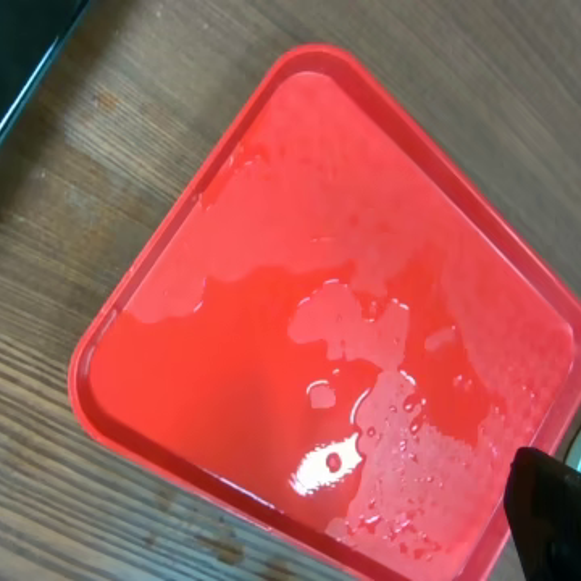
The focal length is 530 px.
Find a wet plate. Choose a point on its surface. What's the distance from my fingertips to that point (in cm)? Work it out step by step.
Where the fingertips would meet: pixel (241, 477), depth ≈ 9.5 cm
Wet plate: pixel (336, 346), depth ≈ 38.4 cm
Ahead = object depth - fingertip depth = 38.4 - 9.5 = 28.9 cm
Right of the fingertips ≈ 6.6 cm
Down from the fingertips ≈ 0.6 cm
Straight-line distance = √(ahead² + right² + down²) = √(28.9² + 6.6² + 0.6²) = 29.7 cm
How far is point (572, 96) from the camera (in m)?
0.455
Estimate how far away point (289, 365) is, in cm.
37.0
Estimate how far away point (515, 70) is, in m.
0.428
